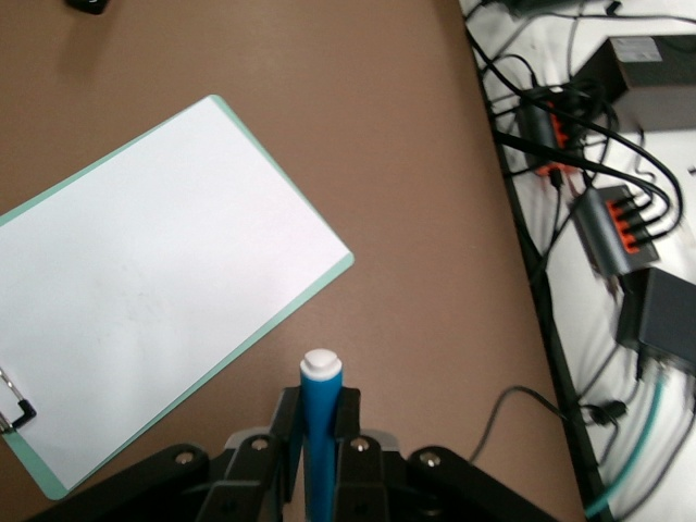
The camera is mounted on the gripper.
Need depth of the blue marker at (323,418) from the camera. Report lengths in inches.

5.9 in

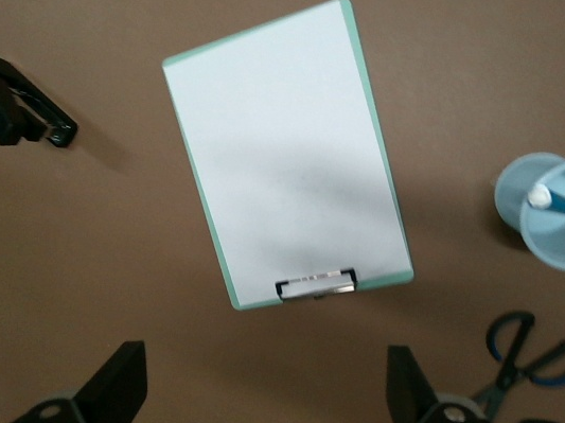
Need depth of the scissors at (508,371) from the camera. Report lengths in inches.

17.3 in

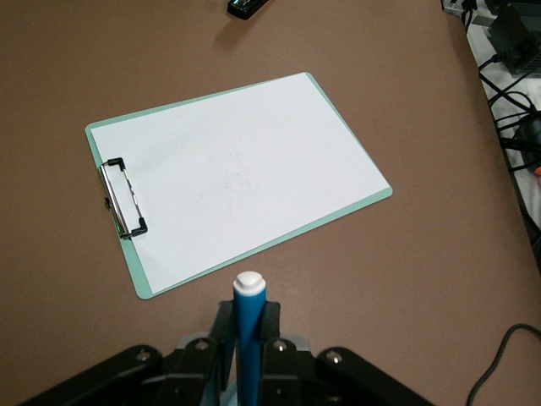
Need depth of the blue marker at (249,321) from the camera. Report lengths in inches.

5.9 in

